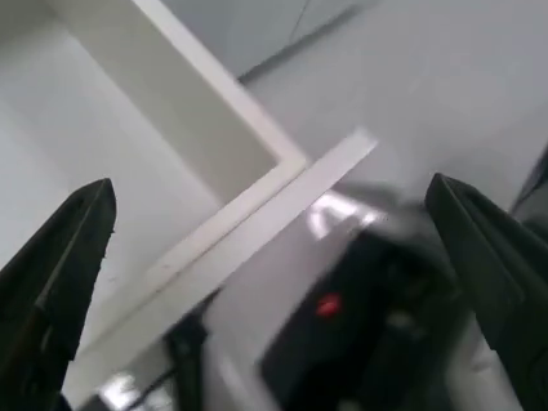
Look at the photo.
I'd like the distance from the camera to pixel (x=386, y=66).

108.8 centimetres

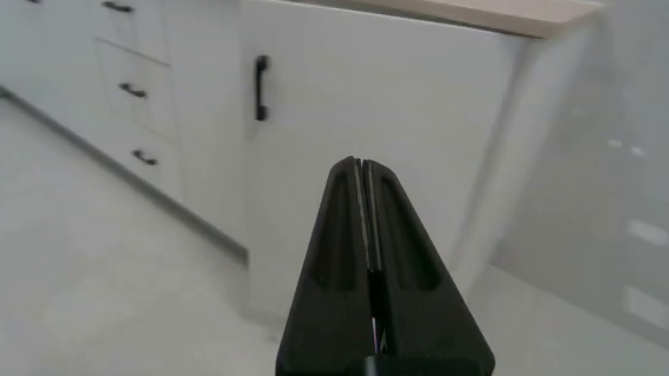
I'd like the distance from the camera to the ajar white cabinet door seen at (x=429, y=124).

58.1 centimetres

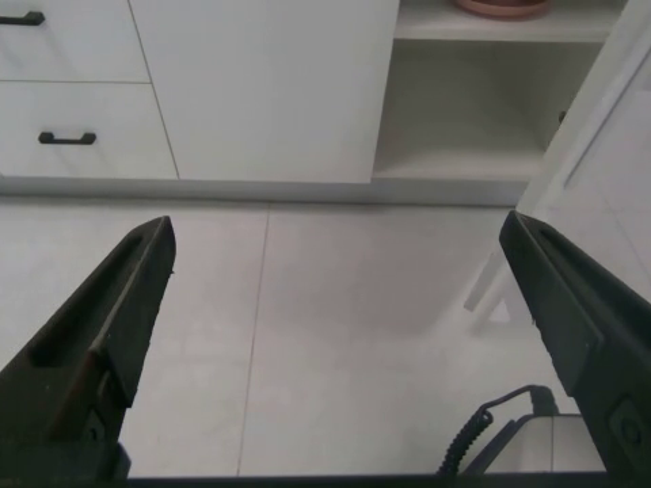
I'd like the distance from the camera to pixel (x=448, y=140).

96.0 centimetres

